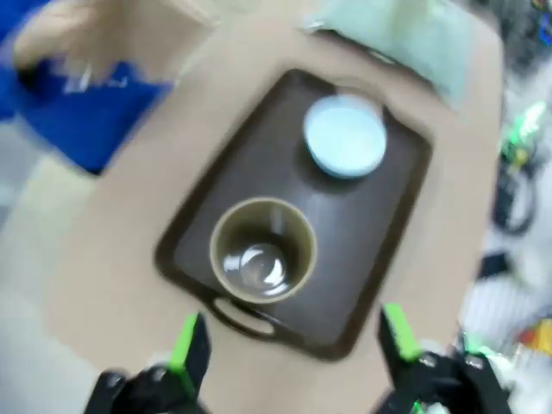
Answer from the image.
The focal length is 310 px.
Q1. Compare the depth of the surface at (413, 35) and the surface at (159, 128); which is closer to the camera? Reply in plain English.
A1. Of the surface at (413, 35) and the surface at (159, 128), nearest the camera position is the surface at (159, 128).

Q2. From the camera, how far is the surface at (497, 334)? No need to be exact. Reply in plain English.
A2. The surface at (497, 334) sits 53 cm from the camera.

Q3. Which object has the greater depth, the surface at (279, 131) or the surface at (254, 241)? Reply in plain English.
A3. Seen from the camera, of the surface at (279, 131) and the surface at (254, 241) the further one is the surface at (279, 131).

Q4. Estimate, in the real 3D scene, the distance from the surface at (159, 128) to the surface at (254, 241). No need to be exact. Reply in plain English.
A4. The actual distance between the surface at (159, 128) and the surface at (254, 241) is close to 25 cm.

Q5. Find the distance between the surface at (416, 180) and the camera. No need to be exact. Reply in plain English.
A5. Relative to the camera, the surface at (416, 180) sits at a depth of 45 cm.

